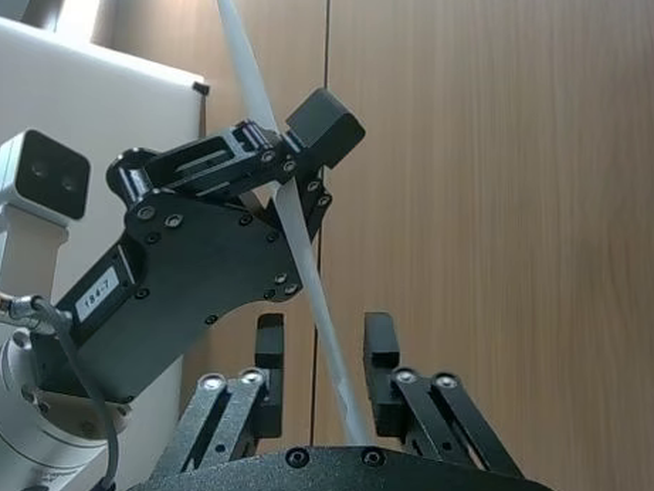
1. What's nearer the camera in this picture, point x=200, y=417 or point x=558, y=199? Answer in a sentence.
Of point x=200, y=417 and point x=558, y=199, nearest the camera position is point x=200, y=417.
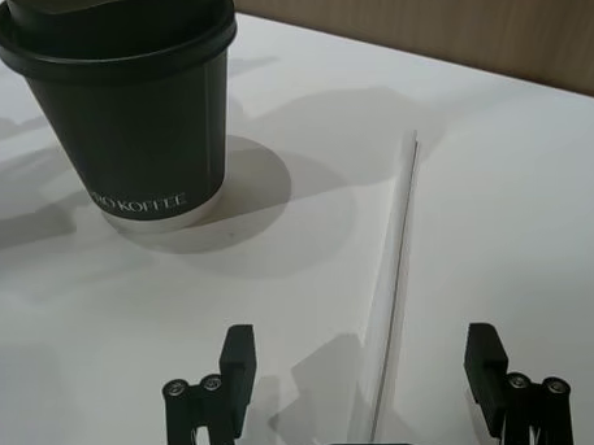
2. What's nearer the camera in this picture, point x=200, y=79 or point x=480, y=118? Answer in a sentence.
Of point x=200, y=79 and point x=480, y=118, nearest the camera position is point x=200, y=79.
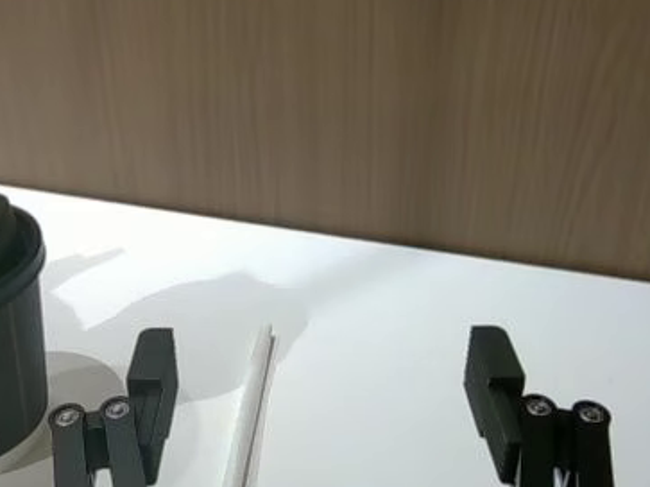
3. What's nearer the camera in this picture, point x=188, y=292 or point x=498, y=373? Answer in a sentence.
Of point x=188, y=292 and point x=498, y=373, nearest the camera position is point x=498, y=373.
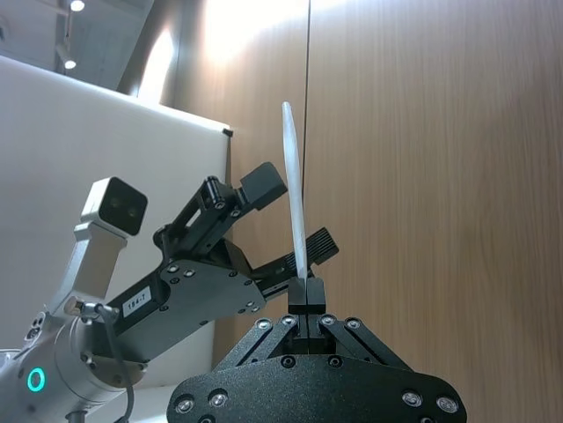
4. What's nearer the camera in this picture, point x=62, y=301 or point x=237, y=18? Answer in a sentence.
Of point x=62, y=301 and point x=237, y=18, nearest the camera position is point x=62, y=301.
